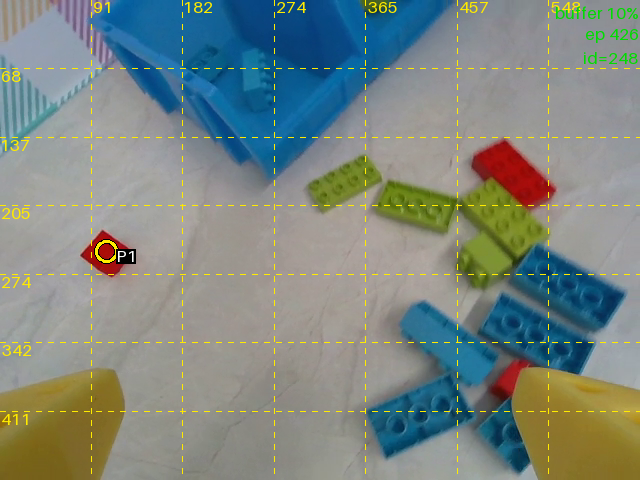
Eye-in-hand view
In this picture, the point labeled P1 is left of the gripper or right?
left
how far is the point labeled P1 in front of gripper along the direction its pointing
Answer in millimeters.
around 257 mm
